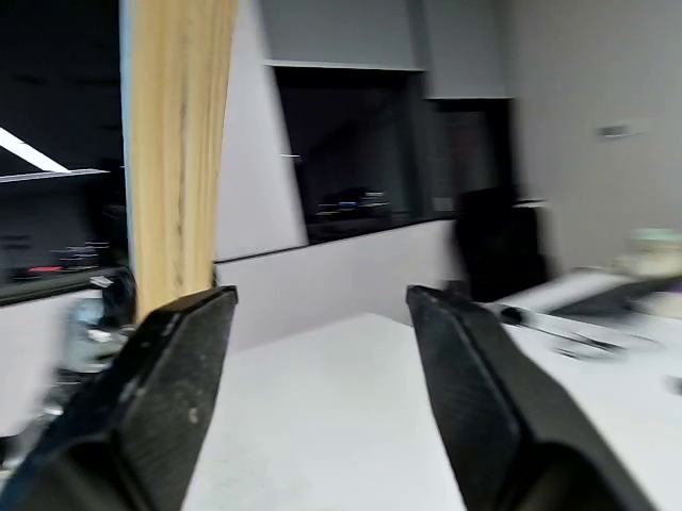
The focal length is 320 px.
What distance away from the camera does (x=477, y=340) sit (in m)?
0.06

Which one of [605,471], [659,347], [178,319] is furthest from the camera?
[659,347]

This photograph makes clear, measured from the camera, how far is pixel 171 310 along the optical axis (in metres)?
0.07

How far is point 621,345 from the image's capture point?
63.0 cm

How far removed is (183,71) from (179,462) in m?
0.12

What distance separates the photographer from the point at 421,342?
0.09m

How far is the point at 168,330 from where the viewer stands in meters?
0.07

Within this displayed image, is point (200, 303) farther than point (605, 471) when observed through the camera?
Yes

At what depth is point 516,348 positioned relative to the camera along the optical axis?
63 mm

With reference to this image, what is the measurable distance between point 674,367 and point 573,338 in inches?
6.65

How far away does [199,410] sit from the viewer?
0.07 meters

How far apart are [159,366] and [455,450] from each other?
0.203 ft

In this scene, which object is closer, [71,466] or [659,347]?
[71,466]

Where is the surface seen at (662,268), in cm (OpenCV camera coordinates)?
(89.0, -1.4, 87.0)

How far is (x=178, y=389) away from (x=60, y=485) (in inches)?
0.88

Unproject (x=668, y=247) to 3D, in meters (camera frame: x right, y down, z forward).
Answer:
(0.904, -0.071, 0.866)

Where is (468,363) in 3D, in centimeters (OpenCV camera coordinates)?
(2.6, 1.7, 6.3)

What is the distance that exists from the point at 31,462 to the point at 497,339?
8.0cm

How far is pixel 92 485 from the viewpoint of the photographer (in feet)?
0.17

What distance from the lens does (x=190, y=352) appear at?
71mm

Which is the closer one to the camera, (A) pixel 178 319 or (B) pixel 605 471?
(B) pixel 605 471

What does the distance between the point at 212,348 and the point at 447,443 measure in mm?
60

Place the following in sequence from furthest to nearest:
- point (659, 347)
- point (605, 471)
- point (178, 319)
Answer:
point (659, 347)
point (178, 319)
point (605, 471)
